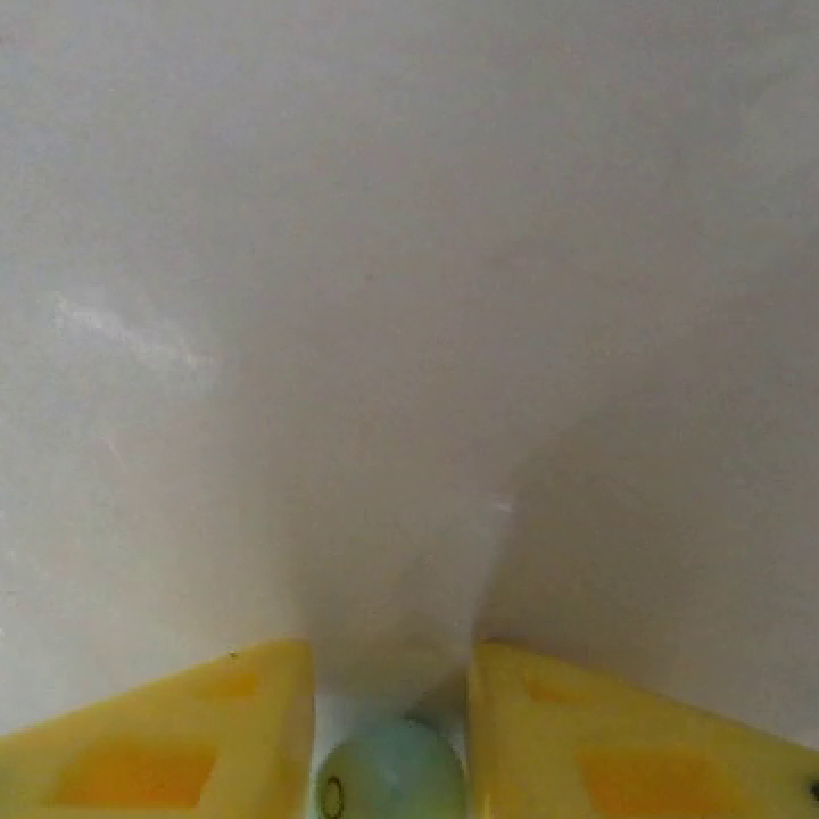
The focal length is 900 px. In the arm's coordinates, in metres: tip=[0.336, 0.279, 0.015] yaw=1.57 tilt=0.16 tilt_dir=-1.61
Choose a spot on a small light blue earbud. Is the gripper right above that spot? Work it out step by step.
Small light blue earbud: at (387, 811)
Where the gripper would land: (390, 683)
Gap right in the picture ~ 0.002 m
Gap up in the picture ~ -0.006 m
Picture right, in the arm's axes = (cos(yaw), sin(yaw)) = (cos(1.57), sin(1.57)) = (0.001, 1.000)
Picture up, in the arm's axes = (-sin(yaw), cos(yaw)) = (-1.000, 0.001)
Move = gap right * picture right + gap up * picture up = 0.002 * (0.001, 1.000) + (-0.006) * (-1.000, 0.001) = (0.006, 0.002) m
Target = tip + move = (0.336, 0.279) + (0.006, 0.002) = (0.342, 0.281) m
Length of the move = sqrt(0.006**2 + 0.002**2) = 0.006 m
Lined up (within 0.02 m)? 0.006 < 0.02, so yes
